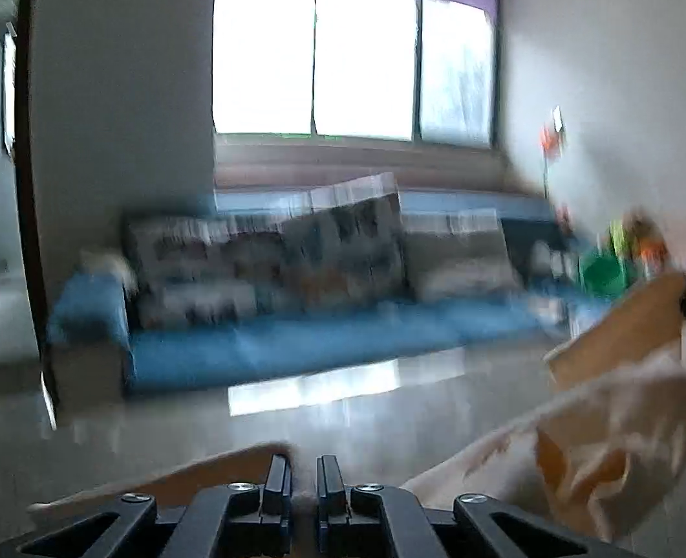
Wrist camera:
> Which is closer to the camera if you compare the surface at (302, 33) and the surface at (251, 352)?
the surface at (251, 352)
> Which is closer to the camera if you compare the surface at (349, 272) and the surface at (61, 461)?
the surface at (61, 461)
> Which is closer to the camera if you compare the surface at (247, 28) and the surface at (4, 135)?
the surface at (247, 28)
